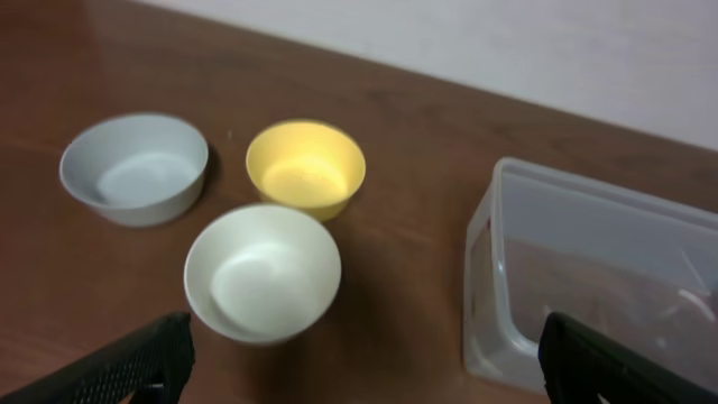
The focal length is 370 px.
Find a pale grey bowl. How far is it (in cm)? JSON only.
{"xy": [134, 166], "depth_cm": 37.8}
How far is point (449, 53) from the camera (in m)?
0.559
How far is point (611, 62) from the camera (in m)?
0.526
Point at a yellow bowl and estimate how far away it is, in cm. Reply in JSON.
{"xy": [305, 168], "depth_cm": 42.1}
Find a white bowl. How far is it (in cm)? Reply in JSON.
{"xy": [261, 271], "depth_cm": 32.9}
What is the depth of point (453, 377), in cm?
30.6
